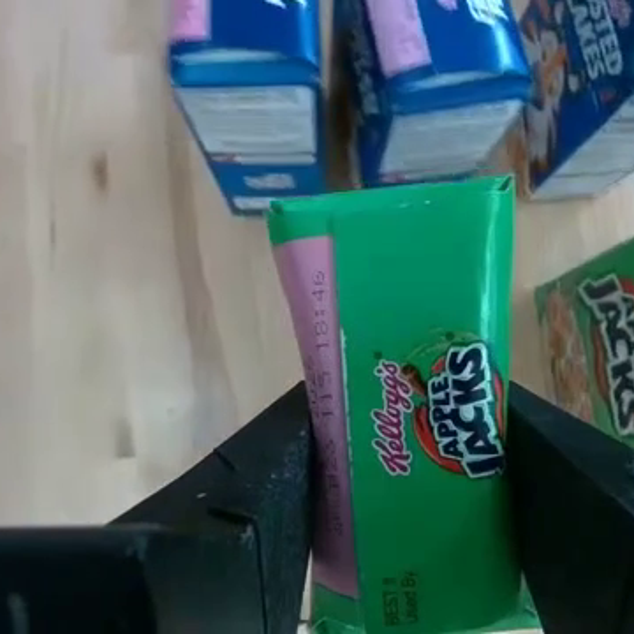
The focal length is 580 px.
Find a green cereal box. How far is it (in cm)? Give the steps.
Pixel: (411, 414)
Endpoints: (313, 420), (506, 402)
Size in pixels = √((506 − 313)² + (420 − 402)²) = 194 px
True size ≈ 2.9 cm
Distance from the camera = focal length × true size / size in pixels = 580 × 2.9 / 194 = 8.7 cm
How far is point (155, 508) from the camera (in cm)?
6.2
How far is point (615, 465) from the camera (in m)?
0.07
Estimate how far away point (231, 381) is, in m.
0.30
